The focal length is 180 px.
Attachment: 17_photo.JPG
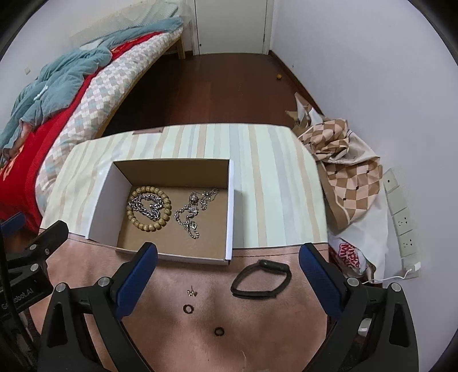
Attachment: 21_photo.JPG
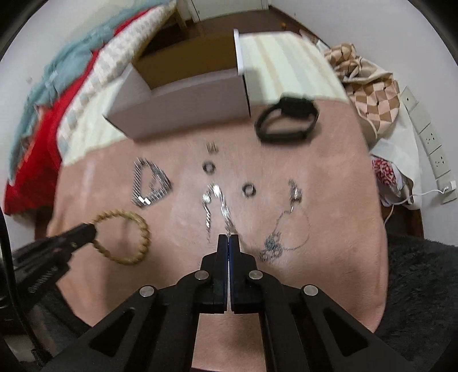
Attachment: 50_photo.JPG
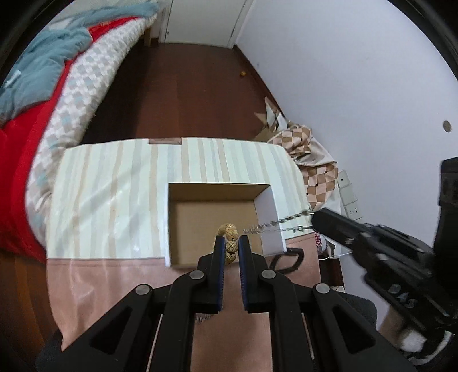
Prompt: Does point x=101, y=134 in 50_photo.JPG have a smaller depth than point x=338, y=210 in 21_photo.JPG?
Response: Nope

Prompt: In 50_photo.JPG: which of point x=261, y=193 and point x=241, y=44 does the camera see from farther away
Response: point x=241, y=44

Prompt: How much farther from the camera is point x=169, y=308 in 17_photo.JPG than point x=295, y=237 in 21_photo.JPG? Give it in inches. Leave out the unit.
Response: 1.4

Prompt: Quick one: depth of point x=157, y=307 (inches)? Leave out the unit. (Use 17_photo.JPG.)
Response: 7.4

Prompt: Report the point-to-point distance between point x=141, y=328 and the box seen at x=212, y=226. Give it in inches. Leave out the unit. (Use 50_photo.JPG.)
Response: 10.2

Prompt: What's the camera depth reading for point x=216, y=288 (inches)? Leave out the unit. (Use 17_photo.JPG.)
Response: 8.0

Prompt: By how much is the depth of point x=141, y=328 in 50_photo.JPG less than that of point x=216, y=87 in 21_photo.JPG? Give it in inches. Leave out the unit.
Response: 4.2

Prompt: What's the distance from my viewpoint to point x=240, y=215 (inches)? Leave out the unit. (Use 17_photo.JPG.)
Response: 9.8

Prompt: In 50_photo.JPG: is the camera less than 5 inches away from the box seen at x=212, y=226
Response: Nope

